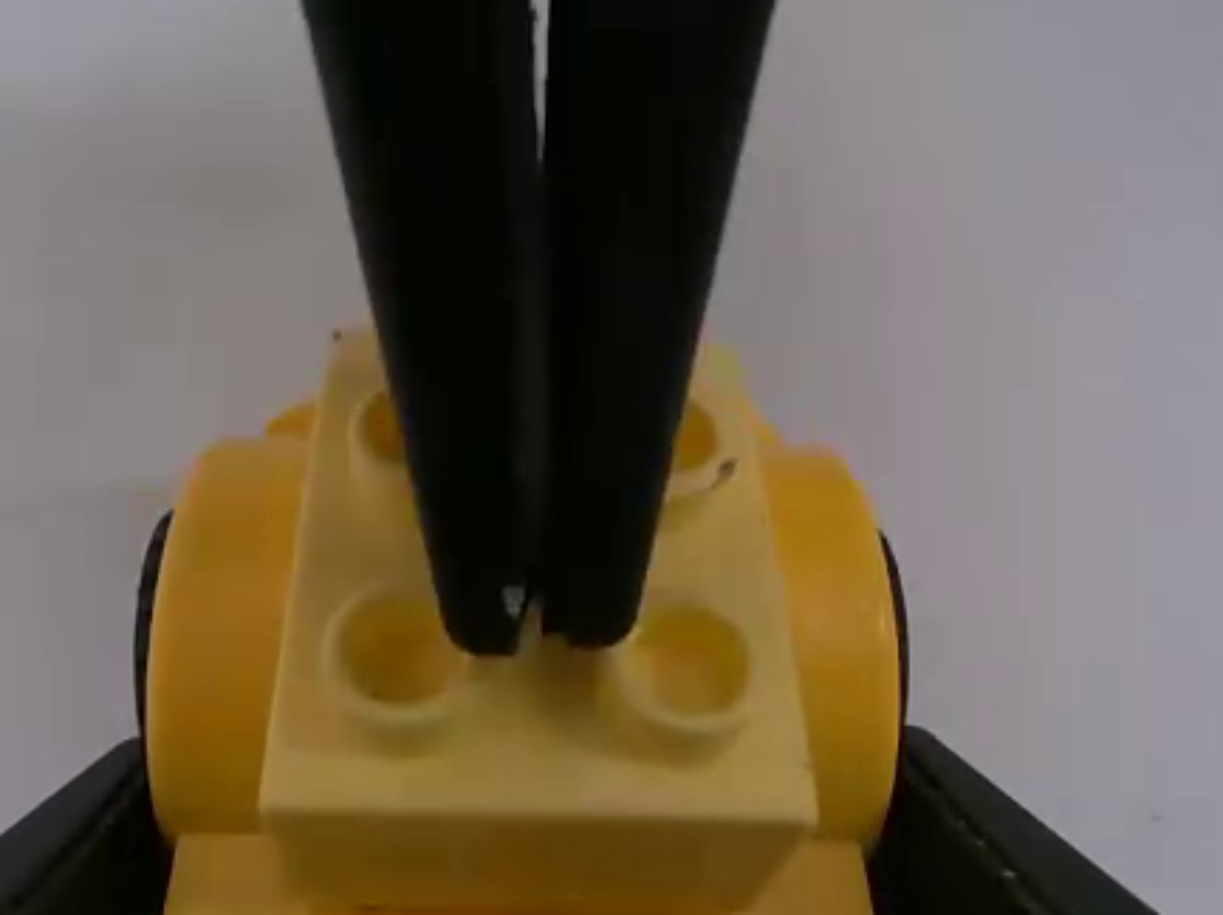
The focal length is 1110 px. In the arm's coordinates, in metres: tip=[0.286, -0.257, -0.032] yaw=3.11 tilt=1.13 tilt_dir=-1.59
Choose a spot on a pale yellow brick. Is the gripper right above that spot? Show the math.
Pale yellow brick: at (532, 775)
Where the gripper would land: (521, 800)
Offset right in the image ≈ 0.001 m
Offset up in the image ≈ -0.011 m (measured parallel to the ground, though from here the point appears above the landing spot)
Image right, in the arm's axes = (cos(yaw), sin(yaw)) = (cos(3.11), sin(3.11)) = (-1.000, 0.032)
Image up, in the arm's axes = (-sin(yaw), cos(yaw)) = (-0.032, -1.000)
Move = offset right × image right + offset up × image up = 0.001 × (-1.000, 0.032) + (-0.011) × (-0.032, -1.000) = (-0.001, 0.011) m
New position = tip + move = (0.286, -0.257) + (-0.001, 0.011) = (0.285, -0.246) m
Length of the move = √((-0.001)² + 0.011²) = 0.011 m
Lined up (within 0.02 m)? 0.011 < 0.02, so yes
